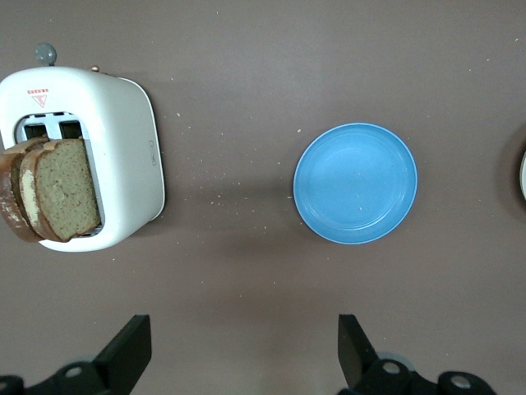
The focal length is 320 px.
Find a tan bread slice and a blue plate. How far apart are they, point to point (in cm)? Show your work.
Tan bread slice: pixel (59, 199), depth ≈ 33.7 cm
Blue plate: pixel (355, 177), depth ≈ 52.8 cm
Difference across the image ≈ 37.0 cm
Depth difference = 52.8 − 33.7 = 19.1 cm
Straight-line distance = √(difference across the image² + depth difference²) = √(37.0² + 19.1²) = 41.6 cm
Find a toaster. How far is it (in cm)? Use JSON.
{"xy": [55, 102], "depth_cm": 35.6}
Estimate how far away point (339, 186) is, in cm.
53.1
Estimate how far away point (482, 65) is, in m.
0.486
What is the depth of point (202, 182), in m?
0.540
